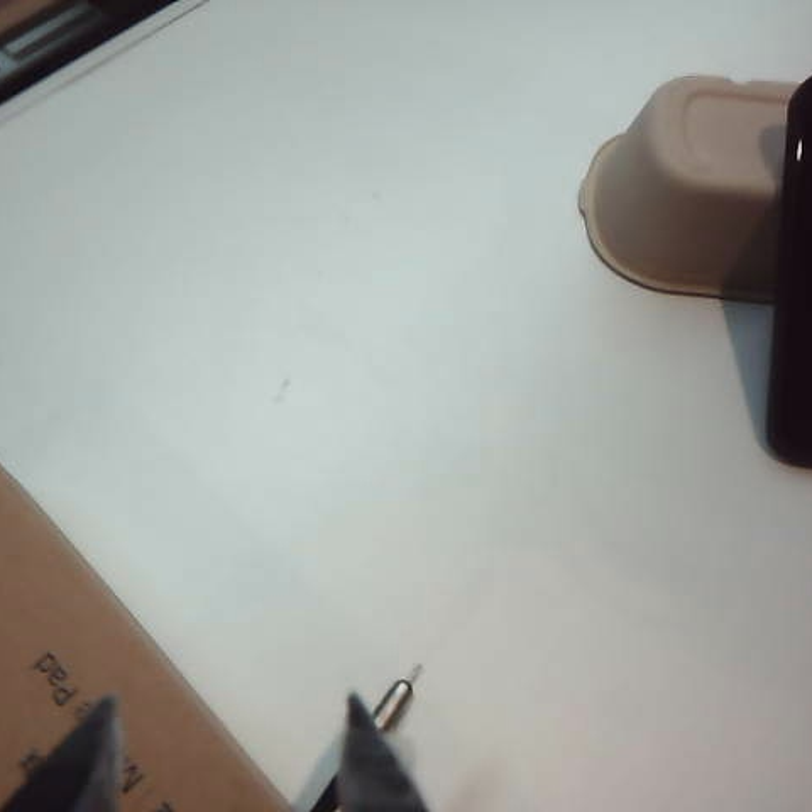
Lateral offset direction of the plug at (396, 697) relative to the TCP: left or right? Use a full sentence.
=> Relative to the end effector, the plug at (396, 697) falls on the right.
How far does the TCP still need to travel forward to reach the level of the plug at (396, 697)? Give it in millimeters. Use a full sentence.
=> For the fingertips to be even with the plug at (396, 697), the arm must advance 135 millimetres.
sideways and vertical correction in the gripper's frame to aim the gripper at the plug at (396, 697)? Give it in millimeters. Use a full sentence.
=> To line the gripper up with the plug at (396, 697) in its own frame, it should move 42 millimetres right and 155 millimetres down.
